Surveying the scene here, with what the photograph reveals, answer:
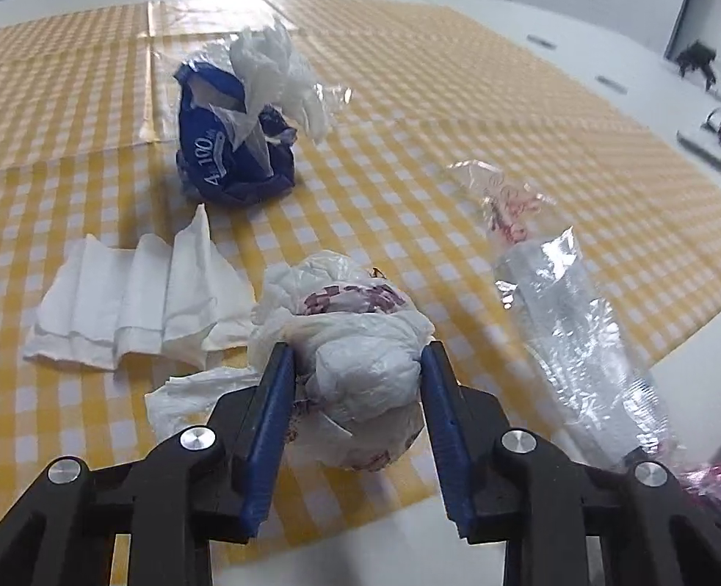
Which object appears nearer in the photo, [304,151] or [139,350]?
[139,350]

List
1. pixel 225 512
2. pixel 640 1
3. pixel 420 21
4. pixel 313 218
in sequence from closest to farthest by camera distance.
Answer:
pixel 225 512 < pixel 313 218 < pixel 420 21 < pixel 640 1

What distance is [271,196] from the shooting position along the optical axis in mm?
253

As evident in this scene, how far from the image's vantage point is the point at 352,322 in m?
0.123

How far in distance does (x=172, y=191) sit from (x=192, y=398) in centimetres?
15.6

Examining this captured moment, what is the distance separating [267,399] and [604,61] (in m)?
1.039

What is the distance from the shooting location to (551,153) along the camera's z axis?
0.369m

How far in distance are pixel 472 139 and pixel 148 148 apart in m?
0.251

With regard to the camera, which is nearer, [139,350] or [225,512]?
[225,512]

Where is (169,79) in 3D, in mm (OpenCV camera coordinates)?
(-172, -188, 350)

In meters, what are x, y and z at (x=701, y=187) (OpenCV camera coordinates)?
(0.398, -0.112, 0.410)

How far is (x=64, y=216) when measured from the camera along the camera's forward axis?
213mm

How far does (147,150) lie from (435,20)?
2.062 feet

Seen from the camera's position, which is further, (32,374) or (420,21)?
(420,21)

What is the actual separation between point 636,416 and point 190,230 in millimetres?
216

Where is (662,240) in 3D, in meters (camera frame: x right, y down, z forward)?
(0.243, -0.037, 0.306)

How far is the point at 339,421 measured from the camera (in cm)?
11.7

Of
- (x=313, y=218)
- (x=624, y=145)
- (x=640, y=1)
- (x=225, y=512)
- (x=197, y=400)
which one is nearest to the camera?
(x=225, y=512)

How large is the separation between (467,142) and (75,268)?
296 millimetres

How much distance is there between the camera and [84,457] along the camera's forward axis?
0.135 meters

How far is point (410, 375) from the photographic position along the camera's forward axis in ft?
0.376

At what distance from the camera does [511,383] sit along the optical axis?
0.632ft

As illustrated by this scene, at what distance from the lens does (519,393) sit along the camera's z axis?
7.47 inches
